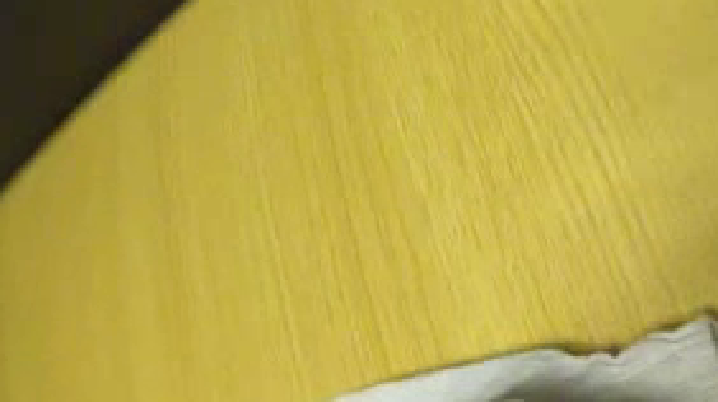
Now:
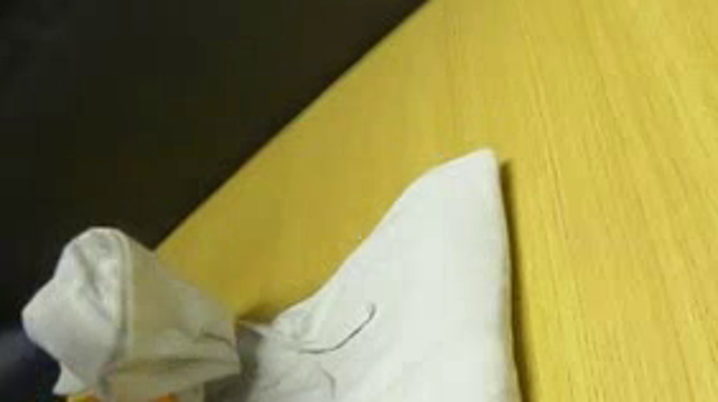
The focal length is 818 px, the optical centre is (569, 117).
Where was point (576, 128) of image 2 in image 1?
[357, 327]
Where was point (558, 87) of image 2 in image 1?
[324, 237]
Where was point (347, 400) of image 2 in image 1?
out of view
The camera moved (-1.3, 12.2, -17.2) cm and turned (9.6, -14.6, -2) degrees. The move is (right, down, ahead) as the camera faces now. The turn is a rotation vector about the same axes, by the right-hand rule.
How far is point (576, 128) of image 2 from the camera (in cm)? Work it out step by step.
In image 1: (357, 327)
Lens distortion: too large to triangulate
Depth ≈ 43.9 cm
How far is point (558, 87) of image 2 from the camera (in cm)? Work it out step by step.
In image 1: (324, 237)
Lens distortion: too large to triangulate
Depth ≈ 47.8 cm
